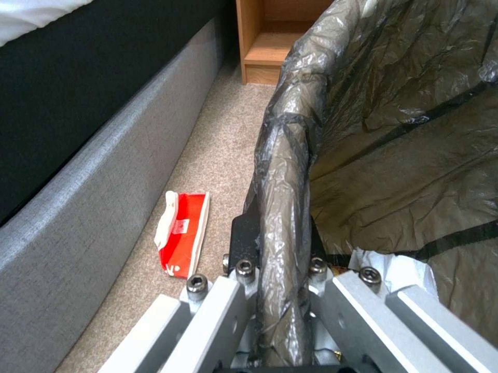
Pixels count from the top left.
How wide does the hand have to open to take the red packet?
0.098 meters.

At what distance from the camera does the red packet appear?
0.534 meters.

